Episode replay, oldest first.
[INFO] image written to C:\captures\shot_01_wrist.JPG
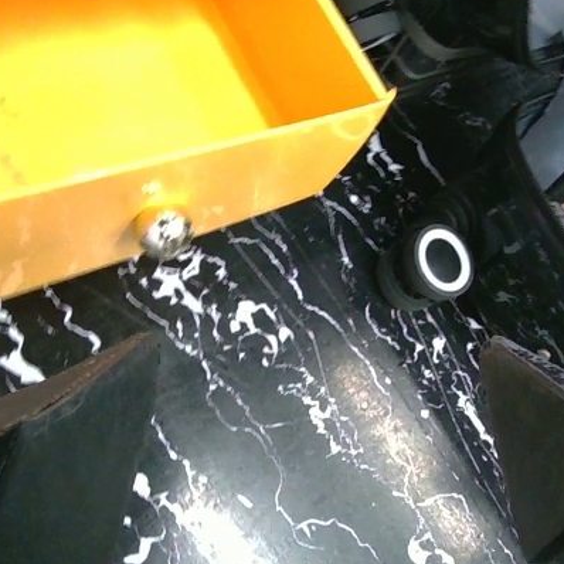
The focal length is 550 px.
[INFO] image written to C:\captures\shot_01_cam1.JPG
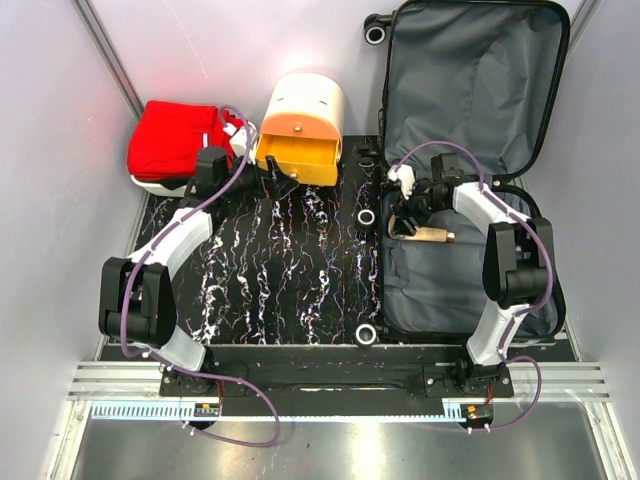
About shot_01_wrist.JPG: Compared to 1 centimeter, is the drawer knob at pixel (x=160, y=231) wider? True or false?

true

